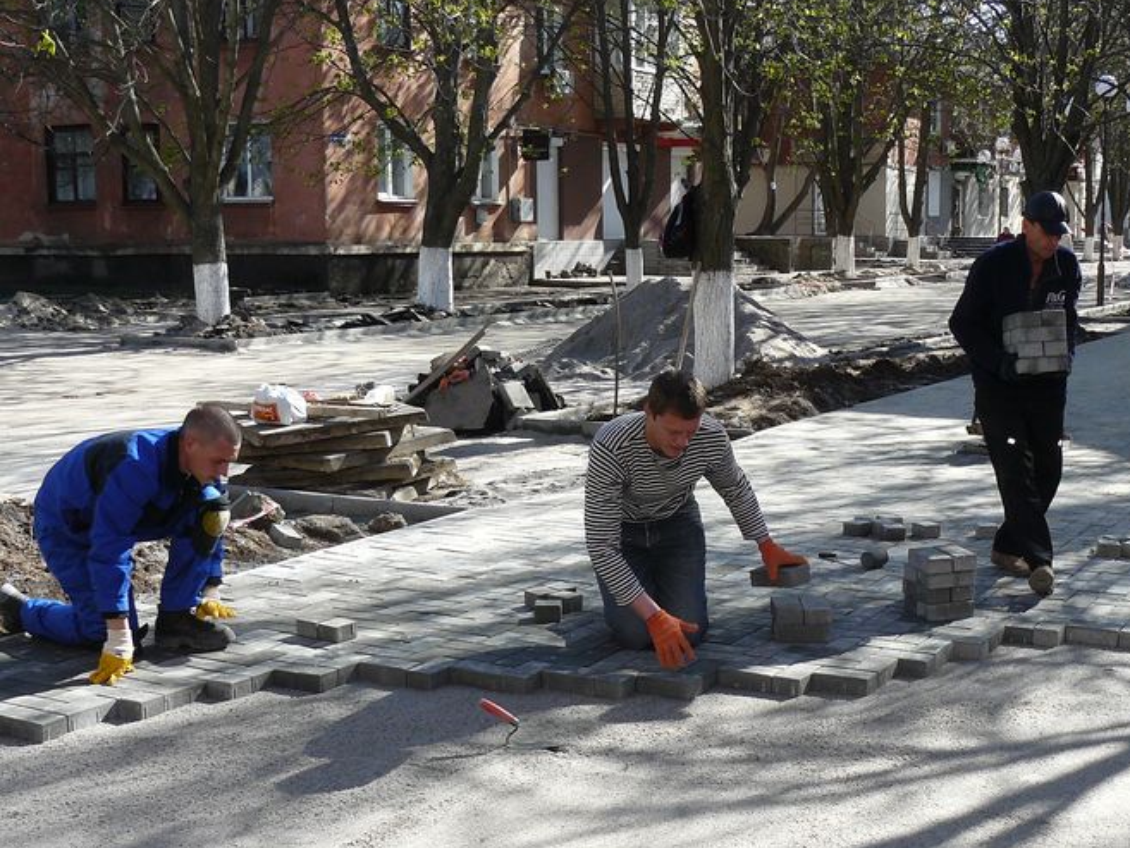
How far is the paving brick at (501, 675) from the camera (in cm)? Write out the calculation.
Opposite edges: (451, 675), (540, 680)
Physical size ≈ 32.0 cm
Size in pixels = √((540 − 451)² + (680 − 675)²) = 89 px
Focal length ≈ 1580 px
Depth = focal length × physical size ÷ size in pixels = 1580 × 32.0 ÷ 89 = 568.1 cm
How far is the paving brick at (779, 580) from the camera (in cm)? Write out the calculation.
Opposite edges: (749, 578), (810, 574)
Physical size ≈ 27.0 cm
Size in pixels = √((810 − 749)² + (578 − 574)²) = 61 px
Depth = focal length × physical size ÷ size in pixels = 1580 × 27.0 ÷ 61 = 699.3 cm
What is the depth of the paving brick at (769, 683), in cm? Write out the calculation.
Opposite edges: (717, 679), (808, 686)
Physical size ≈ 33.1 cm
Size in pixels = √((808 − 717)² + (686 − 679)²) = 91 px
Depth = focal length × physical size ÷ size in pixels = 1580 × 33.1 ÷ 91 = 574.7 cm
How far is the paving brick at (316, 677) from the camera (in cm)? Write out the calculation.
Opposite edges: (269, 677), (350, 678)
Physical size ≈ 29.2 cm
Size in pixels = √((350 − 269)² + (678 − 677)²) = 81 px
Depth = focal length × physical size ÷ size in pixels = 1580 × 29.2 ÷ 81 = 569.6 cm
